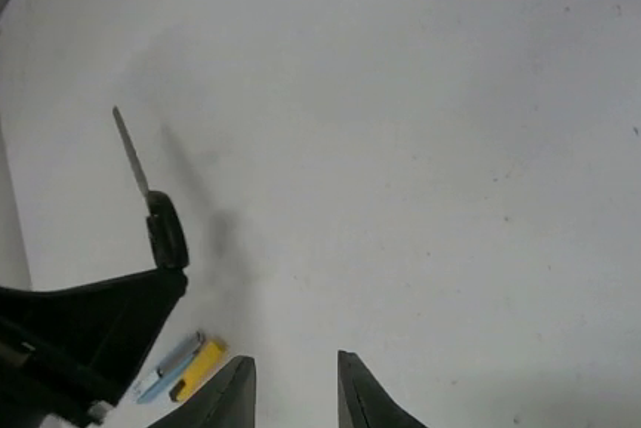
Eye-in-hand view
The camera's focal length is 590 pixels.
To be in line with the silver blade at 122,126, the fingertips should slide 6.1 inches to the left.
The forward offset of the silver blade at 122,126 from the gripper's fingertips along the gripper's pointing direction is 13.3 inches.
